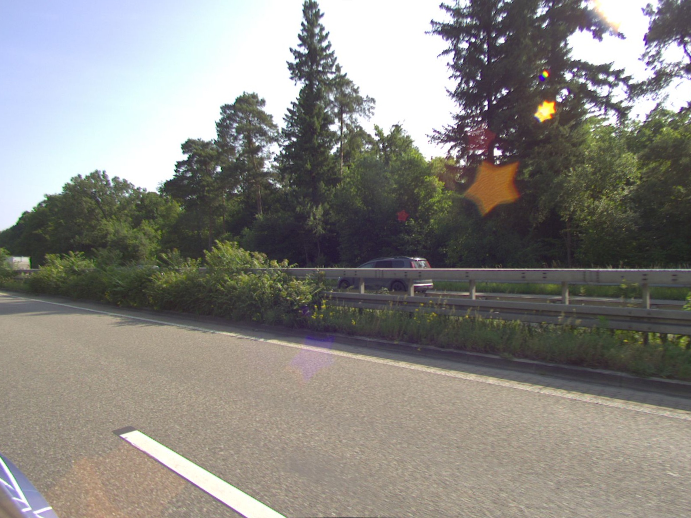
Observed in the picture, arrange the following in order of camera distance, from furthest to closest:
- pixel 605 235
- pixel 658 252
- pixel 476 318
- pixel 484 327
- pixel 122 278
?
pixel 605 235, pixel 658 252, pixel 122 278, pixel 476 318, pixel 484 327

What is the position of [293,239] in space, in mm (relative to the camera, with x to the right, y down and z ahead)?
(-5979, -2170, 50150)

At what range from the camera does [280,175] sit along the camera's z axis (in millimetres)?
48897

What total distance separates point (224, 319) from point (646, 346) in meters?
8.91

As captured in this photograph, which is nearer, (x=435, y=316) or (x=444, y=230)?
(x=435, y=316)

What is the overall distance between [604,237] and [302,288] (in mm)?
24639

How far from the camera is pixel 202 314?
39.1ft

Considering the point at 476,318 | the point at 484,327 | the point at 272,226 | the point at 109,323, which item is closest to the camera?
the point at 484,327

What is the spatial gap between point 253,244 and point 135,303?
38.0 meters

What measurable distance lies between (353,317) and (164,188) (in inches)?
2636

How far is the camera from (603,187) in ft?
81.7

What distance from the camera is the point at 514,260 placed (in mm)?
32629

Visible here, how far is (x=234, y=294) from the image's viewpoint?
1090 centimetres

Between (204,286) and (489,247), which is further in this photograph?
(489,247)

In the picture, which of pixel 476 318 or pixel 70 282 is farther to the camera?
pixel 70 282

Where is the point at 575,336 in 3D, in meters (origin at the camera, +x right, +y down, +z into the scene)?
(3.25, 1.07, 6.07)

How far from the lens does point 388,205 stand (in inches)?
1604

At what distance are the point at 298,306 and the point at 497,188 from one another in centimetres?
2645

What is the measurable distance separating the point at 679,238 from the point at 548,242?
9.99m

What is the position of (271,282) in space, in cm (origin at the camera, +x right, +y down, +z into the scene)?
(-183, 55, 1064)

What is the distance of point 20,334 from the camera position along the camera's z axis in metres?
9.75

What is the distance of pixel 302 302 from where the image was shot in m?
9.35

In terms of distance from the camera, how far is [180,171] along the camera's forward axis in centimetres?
6310
